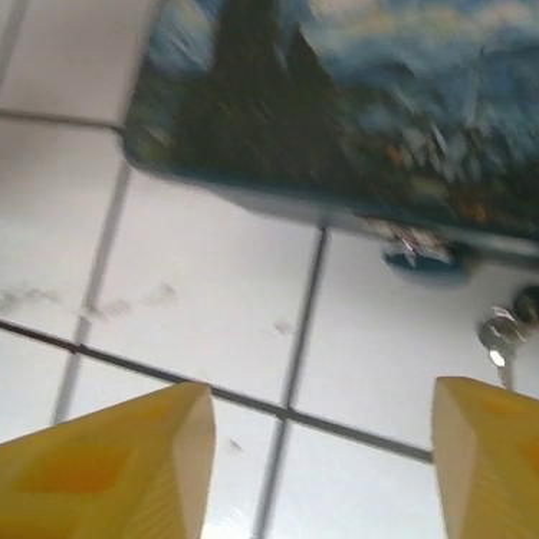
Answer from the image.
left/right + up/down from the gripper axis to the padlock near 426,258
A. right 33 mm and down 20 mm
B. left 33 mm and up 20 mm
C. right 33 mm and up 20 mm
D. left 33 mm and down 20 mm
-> A
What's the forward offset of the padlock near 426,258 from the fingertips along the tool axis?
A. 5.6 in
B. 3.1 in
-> B
